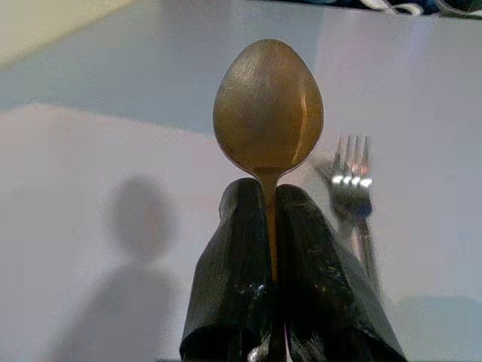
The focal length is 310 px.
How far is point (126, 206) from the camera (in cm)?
18.9
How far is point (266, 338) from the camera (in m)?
0.061
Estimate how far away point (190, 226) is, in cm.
17.6
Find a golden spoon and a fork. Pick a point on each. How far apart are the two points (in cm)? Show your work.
Golden spoon: at (268, 109), depth: about 11.5 cm
Fork: at (354, 189), depth: about 18.9 cm
Difference across the image: about 6.8 cm
Depth difference = 18.9 - 11.5 = 7.4 cm
Straight-line distance = sqrt(difference across the image^2 + depth difference^2) = sqrt(6.8^2 + 7.4^2) = 10.0 cm
